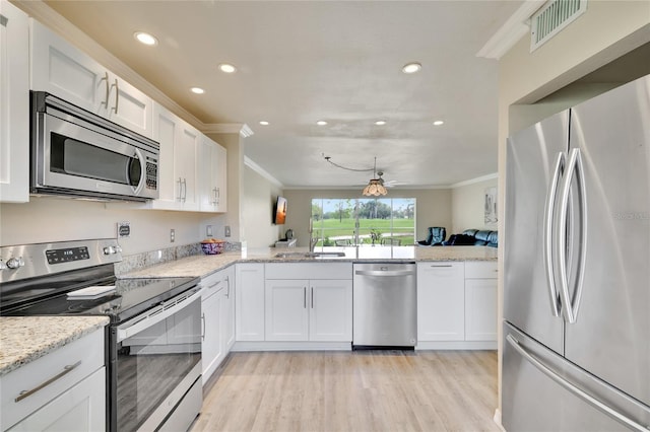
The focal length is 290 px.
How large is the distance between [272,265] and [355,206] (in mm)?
7634

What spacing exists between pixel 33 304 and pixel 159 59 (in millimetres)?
1641

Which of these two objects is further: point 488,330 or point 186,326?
point 488,330

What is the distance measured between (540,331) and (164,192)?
248cm

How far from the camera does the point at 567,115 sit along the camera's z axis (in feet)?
3.85

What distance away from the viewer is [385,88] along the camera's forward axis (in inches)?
97.3

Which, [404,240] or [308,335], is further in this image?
[404,240]

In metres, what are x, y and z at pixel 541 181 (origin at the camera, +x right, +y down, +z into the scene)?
(0.98, -0.16, 1.33)

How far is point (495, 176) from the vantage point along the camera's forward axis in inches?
287

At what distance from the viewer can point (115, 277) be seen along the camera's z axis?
1966 millimetres

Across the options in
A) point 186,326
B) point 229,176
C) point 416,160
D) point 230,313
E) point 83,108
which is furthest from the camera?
point 416,160

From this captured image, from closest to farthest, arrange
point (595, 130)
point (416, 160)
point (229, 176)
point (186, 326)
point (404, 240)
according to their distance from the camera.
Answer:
point (595, 130)
point (186, 326)
point (229, 176)
point (416, 160)
point (404, 240)

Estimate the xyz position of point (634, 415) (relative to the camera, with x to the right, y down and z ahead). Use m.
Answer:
(0.97, 0.63, 0.92)

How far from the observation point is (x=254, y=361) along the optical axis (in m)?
2.71

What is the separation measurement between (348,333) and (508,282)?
5.54ft

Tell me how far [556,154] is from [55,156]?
2138 millimetres

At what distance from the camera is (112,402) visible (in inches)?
46.1

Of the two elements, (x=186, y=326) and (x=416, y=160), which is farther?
(x=416, y=160)

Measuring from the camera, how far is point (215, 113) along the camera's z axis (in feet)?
9.99

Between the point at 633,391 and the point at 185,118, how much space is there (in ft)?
11.8

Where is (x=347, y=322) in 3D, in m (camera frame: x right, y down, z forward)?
(0.22, 1.05, 2.88)

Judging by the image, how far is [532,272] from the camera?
4.58ft

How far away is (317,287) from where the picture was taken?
2873mm
